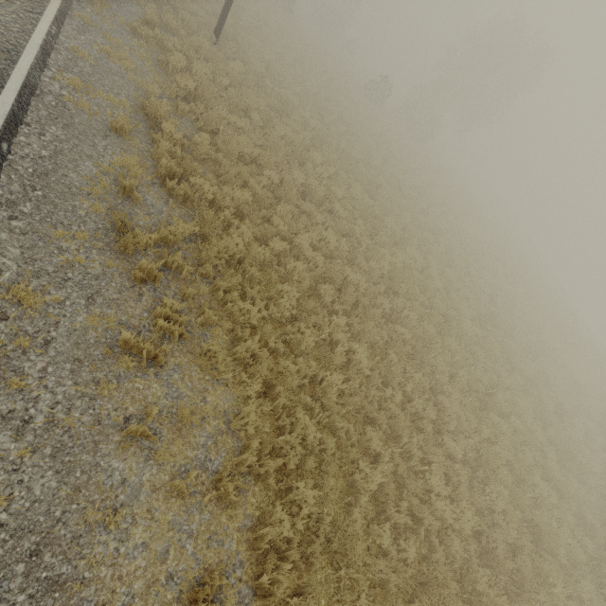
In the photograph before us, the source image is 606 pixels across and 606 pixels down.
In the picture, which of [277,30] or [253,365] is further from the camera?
[277,30]

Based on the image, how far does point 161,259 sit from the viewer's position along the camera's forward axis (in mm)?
5625

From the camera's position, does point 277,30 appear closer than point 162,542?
No

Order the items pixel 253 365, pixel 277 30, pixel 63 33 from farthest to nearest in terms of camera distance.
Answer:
pixel 277 30, pixel 63 33, pixel 253 365

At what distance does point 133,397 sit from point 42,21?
933 cm

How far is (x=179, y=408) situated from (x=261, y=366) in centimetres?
160

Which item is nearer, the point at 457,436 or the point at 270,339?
the point at 270,339

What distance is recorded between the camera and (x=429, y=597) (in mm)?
5086

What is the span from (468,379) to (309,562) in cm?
770

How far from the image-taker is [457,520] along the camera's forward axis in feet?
21.1

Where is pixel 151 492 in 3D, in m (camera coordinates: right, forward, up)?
(-1.83, 3.68, -2.30)

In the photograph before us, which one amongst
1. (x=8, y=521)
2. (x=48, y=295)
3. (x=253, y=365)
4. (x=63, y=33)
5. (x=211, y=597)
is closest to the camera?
(x=8, y=521)

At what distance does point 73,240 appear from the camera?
15.9 feet

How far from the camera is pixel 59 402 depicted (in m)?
3.62

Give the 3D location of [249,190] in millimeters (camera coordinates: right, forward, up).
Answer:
(-1481, 8391, 3107)

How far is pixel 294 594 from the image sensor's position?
4.10 m

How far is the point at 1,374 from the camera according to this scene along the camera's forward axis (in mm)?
3461

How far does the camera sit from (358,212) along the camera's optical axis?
1215 centimetres

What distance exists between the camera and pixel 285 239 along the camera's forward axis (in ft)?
28.6
